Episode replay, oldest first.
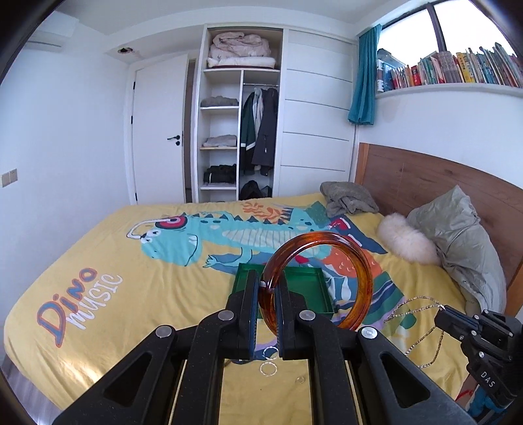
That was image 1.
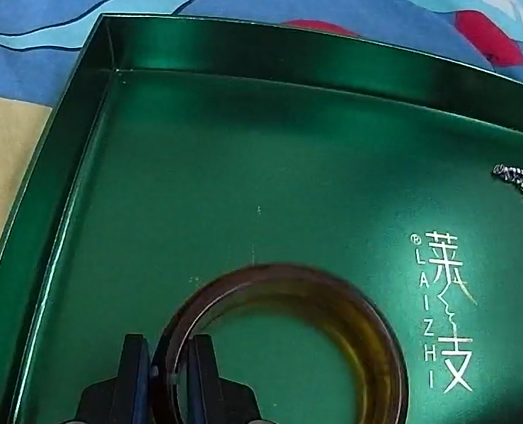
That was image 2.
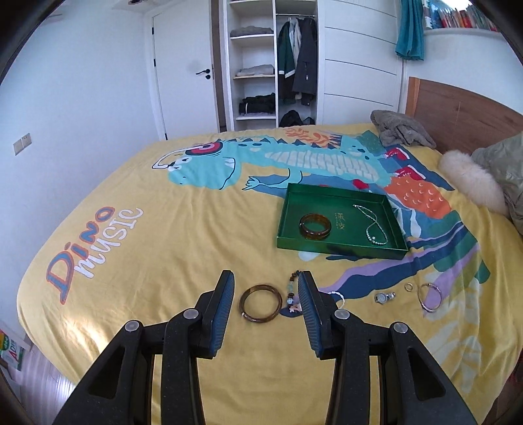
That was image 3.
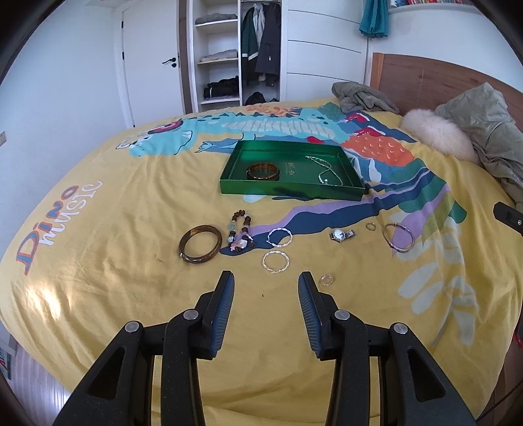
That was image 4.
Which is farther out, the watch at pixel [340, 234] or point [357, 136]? point [357, 136]
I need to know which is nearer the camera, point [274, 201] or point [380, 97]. point [274, 201]
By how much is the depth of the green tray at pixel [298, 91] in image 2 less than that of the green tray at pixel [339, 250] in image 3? 0.7 ft
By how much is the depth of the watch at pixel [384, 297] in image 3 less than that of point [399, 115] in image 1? 2.3 ft
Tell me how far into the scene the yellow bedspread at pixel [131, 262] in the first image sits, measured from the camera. about 2.3 ft
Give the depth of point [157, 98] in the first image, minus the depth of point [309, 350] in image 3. 4.8 ft
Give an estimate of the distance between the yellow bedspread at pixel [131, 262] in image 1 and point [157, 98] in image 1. about 6.6 ft
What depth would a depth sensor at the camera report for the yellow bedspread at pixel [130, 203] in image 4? about 1.3 ft
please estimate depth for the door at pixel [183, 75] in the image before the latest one about 5.2 ft
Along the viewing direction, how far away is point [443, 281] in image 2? about 0.5 ft
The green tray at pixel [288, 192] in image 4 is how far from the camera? about 1.3 ft
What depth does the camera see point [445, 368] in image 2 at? about 0.5 ft
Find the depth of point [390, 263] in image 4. about 0.9 ft
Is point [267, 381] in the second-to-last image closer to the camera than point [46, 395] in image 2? no
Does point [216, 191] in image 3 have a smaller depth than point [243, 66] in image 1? yes
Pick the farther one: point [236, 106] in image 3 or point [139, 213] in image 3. point [236, 106] in image 3
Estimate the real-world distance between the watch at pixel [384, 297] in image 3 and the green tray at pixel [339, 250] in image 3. about 0.5 ft
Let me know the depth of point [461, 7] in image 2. about 0.9 ft
